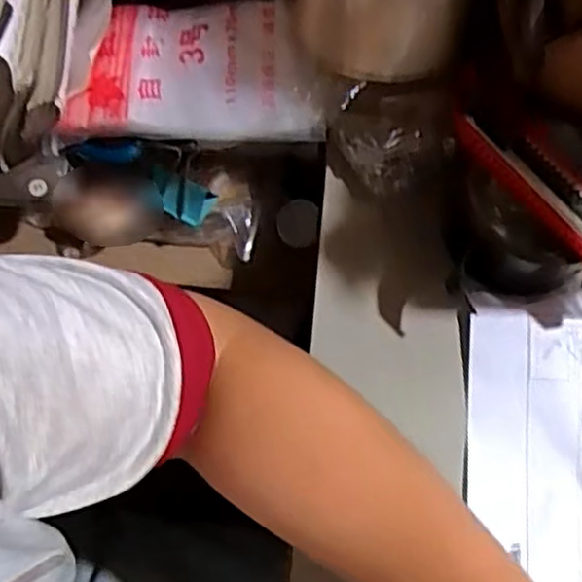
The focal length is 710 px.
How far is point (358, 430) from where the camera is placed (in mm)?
312

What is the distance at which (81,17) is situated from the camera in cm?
41.8

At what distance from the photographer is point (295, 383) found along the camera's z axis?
0.317m

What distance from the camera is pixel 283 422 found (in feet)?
0.998

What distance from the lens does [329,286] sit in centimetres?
40.9

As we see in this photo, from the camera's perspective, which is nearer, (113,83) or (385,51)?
(385,51)

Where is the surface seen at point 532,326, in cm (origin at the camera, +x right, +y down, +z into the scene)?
(13.1, 2.0, 38.7)

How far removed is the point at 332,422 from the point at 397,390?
0.284 feet

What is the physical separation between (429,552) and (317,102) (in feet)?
0.767

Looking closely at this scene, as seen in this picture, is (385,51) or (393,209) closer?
(385,51)

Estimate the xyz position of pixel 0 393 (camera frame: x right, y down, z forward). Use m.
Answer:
(-0.101, 0.036, 0.249)

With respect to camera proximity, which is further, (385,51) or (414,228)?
(414,228)

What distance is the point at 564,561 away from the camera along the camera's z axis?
35.3cm

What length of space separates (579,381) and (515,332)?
0.141ft

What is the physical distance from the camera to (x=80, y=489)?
0.989 feet

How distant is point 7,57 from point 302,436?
0.247 m

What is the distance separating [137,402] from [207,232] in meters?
0.213

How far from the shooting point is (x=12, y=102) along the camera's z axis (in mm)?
408

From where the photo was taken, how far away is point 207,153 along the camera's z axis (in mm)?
496

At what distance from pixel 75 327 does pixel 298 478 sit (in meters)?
0.111

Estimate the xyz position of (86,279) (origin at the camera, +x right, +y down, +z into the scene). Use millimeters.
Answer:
(-86, -4, 302)
